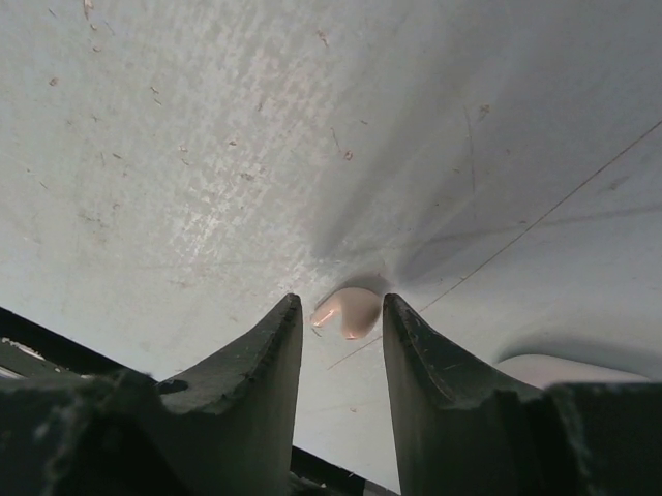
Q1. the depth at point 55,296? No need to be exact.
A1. 21 centimeters

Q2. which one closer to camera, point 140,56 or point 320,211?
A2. point 140,56

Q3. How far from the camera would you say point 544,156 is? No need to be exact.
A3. 11 centimeters

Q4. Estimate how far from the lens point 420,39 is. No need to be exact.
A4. 10 centimeters

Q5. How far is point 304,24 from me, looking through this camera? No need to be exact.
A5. 10 centimeters

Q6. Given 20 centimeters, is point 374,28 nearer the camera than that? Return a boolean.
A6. true

